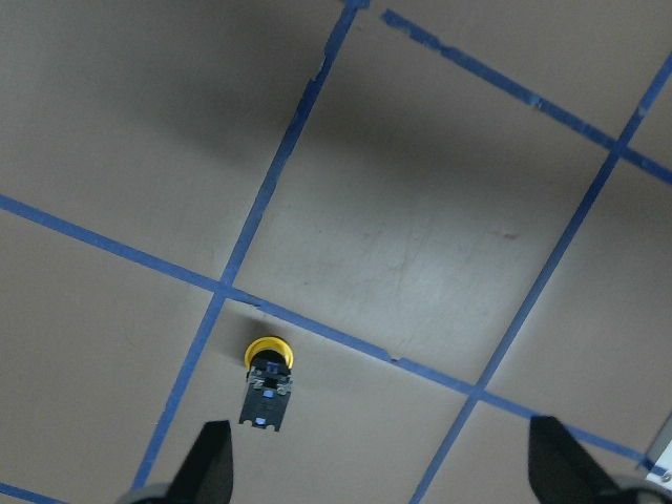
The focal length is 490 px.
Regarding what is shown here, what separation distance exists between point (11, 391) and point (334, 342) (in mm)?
265

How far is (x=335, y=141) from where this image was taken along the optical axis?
36.9 cm

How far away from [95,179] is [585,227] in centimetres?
39.1

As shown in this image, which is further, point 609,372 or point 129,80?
point 609,372

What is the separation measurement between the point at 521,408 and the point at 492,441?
0.134 ft

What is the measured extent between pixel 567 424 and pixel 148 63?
0.471 meters

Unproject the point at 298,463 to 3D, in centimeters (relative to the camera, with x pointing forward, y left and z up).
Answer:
(43.6, 3.8, -19.1)

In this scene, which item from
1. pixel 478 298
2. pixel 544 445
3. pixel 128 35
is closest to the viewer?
pixel 544 445

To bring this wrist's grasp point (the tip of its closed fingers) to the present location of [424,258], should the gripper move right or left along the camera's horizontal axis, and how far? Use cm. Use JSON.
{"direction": "right", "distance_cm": 5.7}

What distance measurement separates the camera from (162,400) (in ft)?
1.335

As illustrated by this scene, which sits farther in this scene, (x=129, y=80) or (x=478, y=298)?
(x=478, y=298)

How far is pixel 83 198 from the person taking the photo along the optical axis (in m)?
0.360

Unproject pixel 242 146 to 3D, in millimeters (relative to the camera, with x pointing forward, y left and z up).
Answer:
(363, 74, 78)

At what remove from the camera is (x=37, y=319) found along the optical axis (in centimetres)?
37.9

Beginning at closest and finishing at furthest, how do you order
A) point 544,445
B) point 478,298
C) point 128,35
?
point 544,445, point 128,35, point 478,298

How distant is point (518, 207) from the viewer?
39.8 centimetres

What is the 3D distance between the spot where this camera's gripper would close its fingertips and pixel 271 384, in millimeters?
191

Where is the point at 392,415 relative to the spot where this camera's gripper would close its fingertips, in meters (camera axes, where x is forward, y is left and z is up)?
(0.273, -0.034, -0.088)

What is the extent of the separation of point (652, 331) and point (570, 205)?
15.1 cm

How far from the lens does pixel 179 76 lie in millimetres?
346

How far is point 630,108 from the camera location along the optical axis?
1.268 feet

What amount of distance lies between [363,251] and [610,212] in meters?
0.211

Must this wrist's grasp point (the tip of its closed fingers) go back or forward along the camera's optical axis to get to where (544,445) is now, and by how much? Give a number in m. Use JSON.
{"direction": "back", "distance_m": 0.027}

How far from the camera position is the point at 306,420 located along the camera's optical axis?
42.6cm

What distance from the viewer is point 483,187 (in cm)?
39.0

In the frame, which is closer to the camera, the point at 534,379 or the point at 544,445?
the point at 544,445

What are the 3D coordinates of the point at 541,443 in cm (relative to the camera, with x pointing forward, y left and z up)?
(13.6, -5.6, -5.4)
